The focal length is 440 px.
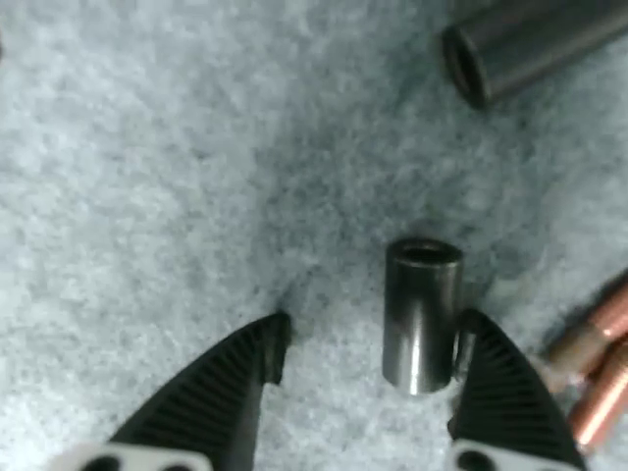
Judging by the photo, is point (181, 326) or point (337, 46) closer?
point (337, 46)

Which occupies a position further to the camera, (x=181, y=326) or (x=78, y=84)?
(x=181, y=326)

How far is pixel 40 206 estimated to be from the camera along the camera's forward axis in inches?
4.08

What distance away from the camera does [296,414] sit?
0.414ft

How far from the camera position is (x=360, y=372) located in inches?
4.77

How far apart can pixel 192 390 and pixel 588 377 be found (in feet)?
0.331

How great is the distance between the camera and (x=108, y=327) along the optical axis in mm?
114

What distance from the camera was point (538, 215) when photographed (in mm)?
107

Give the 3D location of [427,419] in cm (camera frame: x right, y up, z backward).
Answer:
(2.9, -5.3, -12.8)

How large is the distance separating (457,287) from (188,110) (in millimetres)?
73

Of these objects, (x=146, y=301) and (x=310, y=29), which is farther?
(x=146, y=301)

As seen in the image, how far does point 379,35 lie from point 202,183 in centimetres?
5.0

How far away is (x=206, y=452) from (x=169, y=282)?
0.146 feet

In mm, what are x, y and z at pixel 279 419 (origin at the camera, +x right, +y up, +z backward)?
(-13, -52, -127)

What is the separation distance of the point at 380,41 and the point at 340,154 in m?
0.025

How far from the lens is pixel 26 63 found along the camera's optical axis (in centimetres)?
9.2

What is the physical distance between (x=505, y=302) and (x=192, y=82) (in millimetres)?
92

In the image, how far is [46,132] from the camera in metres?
0.097

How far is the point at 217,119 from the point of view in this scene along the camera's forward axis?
96 millimetres

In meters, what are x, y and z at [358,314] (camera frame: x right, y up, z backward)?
(0.009, -0.020, -0.115)

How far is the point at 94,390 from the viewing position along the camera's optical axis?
0.397ft
